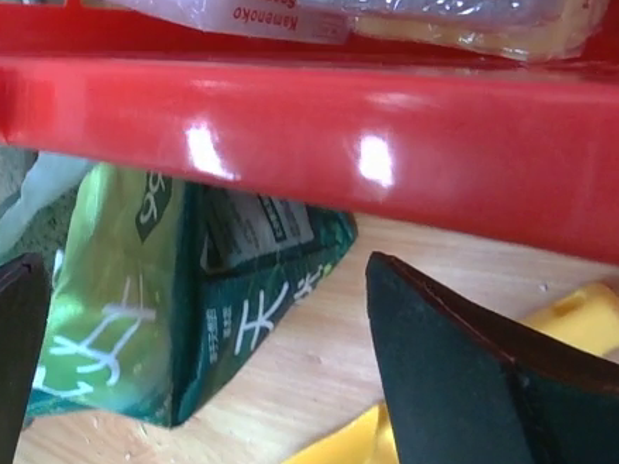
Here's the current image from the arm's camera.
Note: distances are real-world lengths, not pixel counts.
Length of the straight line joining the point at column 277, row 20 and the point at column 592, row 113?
175 millimetres
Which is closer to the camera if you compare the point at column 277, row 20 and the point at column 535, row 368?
The point at column 535, row 368
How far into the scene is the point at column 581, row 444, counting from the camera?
70 millimetres
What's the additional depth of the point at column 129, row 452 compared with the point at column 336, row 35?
206 millimetres
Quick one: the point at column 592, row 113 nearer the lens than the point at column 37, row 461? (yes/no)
Yes
